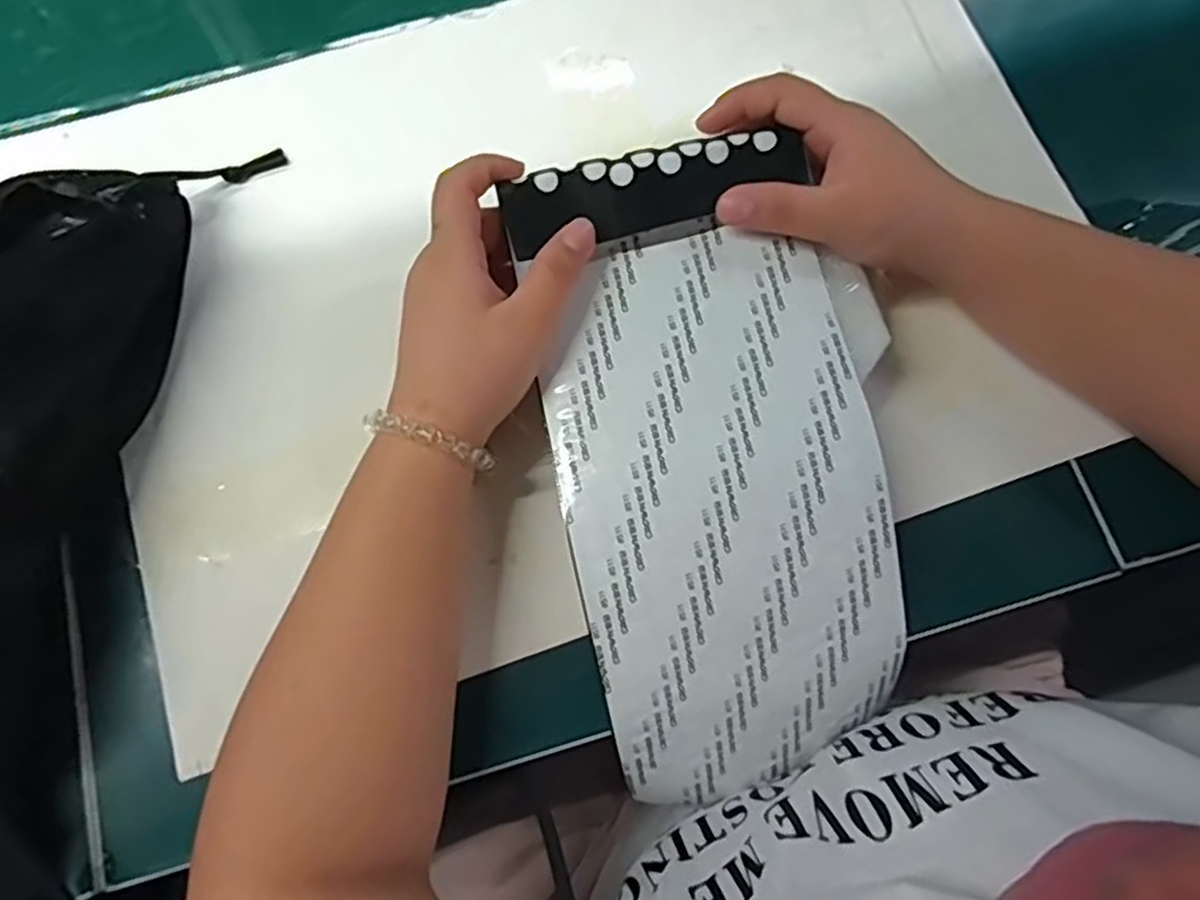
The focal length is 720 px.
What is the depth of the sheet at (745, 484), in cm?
33.3
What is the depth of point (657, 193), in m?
0.314
